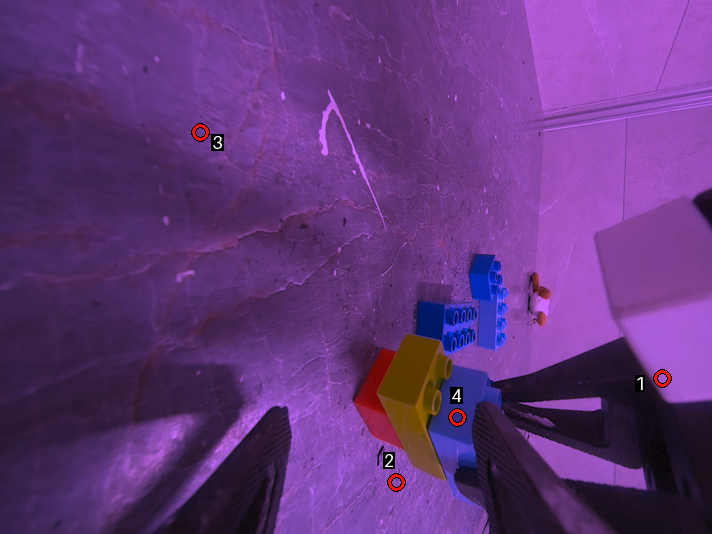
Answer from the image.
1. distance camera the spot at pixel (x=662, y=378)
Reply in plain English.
60 mm from the camera.
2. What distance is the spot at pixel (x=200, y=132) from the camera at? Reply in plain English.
The depth is 86 mm.
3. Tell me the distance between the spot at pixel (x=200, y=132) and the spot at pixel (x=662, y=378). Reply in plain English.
I'd say 127 mm.
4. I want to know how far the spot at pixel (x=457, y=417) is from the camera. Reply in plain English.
Somewhere near 126 mm.
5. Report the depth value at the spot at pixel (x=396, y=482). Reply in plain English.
188 mm, roughly.
